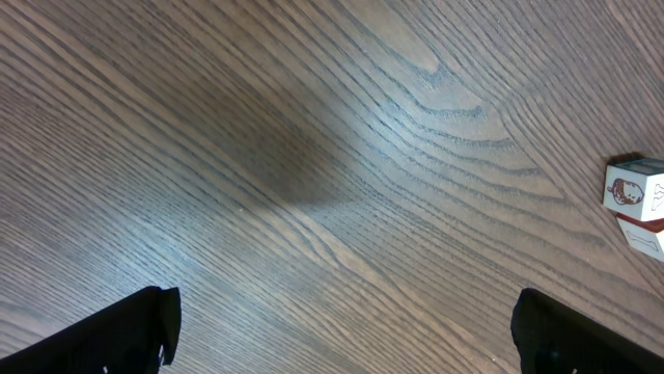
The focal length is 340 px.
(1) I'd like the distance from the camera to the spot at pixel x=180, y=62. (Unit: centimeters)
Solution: 18.2 cm
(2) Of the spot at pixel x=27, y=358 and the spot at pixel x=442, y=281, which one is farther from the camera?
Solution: the spot at pixel x=442, y=281
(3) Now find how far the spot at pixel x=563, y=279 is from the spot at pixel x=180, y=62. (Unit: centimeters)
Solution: 30.2 cm
